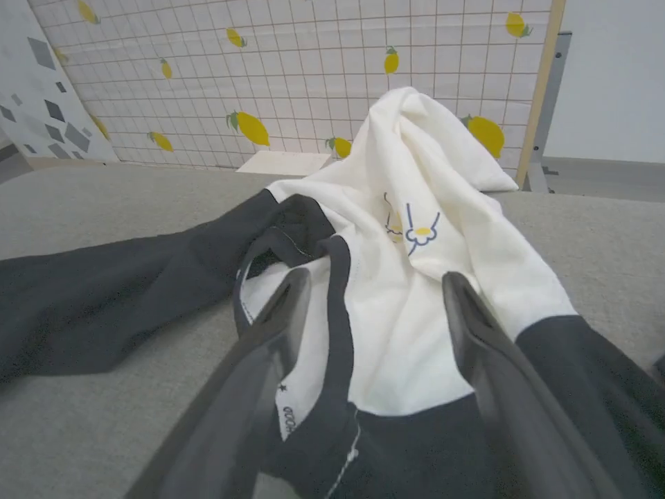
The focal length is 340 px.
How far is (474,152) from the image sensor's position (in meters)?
0.282

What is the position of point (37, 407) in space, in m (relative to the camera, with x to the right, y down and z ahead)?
(-0.157, 0.084, 0.189)

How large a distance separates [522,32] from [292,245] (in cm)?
64.3

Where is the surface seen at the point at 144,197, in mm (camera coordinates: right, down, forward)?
(-193, -54, 368)

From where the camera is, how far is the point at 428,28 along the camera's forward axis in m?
0.631

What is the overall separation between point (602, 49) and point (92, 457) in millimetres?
1016

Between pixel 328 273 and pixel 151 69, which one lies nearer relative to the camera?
pixel 328 273

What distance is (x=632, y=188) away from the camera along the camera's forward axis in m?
0.812

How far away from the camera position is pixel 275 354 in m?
0.084

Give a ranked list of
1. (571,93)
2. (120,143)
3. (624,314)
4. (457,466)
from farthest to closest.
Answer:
(120,143) → (571,93) → (624,314) → (457,466)

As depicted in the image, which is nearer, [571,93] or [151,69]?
[571,93]

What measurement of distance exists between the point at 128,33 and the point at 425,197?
1.016 metres

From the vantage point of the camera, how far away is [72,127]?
1.182 metres

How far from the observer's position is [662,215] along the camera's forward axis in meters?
0.239

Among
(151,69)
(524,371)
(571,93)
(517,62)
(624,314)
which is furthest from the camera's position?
(151,69)

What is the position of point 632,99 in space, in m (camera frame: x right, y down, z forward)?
(0.690, -0.346, 0.704)

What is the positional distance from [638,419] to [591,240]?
0.455 ft

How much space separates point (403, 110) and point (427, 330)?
15.6 centimetres

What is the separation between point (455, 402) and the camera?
5.82 inches

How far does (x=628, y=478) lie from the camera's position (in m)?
0.115

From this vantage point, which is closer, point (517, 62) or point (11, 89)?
point (517, 62)

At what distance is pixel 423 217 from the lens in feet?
0.670

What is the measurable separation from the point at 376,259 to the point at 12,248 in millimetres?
335
